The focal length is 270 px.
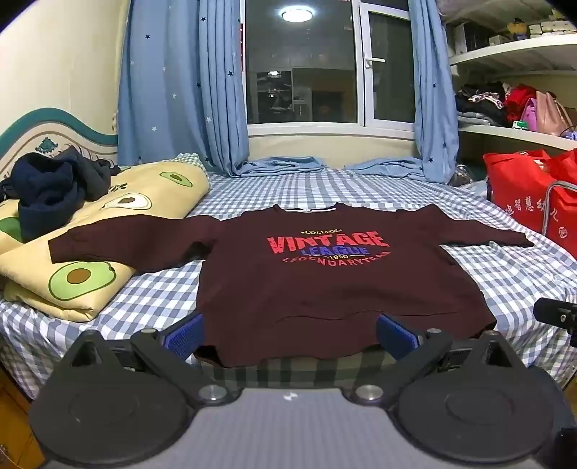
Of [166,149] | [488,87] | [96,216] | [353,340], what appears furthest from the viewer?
[166,149]

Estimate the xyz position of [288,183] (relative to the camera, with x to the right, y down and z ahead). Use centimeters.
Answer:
(-0.6, -33.6, 130.5)

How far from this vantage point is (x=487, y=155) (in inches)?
33.95

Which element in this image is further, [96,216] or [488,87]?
[488,87]

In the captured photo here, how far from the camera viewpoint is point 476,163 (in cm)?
139.9

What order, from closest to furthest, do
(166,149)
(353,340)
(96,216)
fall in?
(353,340) < (96,216) < (166,149)

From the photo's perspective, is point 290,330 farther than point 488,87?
No

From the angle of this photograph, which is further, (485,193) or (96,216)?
(485,193)

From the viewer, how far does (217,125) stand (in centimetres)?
143.2

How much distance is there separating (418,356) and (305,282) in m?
0.38

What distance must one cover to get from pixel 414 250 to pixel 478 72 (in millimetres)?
1902

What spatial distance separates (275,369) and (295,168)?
1.45 m

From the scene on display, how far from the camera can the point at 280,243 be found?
650 mm

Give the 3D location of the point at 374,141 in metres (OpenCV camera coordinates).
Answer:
(0.585, -0.758, 1.676)

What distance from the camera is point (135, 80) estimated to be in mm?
1298

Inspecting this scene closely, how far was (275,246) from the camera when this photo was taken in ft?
2.09

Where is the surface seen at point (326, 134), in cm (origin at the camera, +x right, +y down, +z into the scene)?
(24.8, -78.3, 166.2)

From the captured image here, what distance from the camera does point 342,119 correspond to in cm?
171.7

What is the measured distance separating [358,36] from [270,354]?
206.5 centimetres

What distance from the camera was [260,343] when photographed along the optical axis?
0.32 m

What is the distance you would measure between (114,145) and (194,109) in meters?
0.62

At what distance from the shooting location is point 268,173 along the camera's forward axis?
5.089 ft

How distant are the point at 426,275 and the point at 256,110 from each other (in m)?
1.66
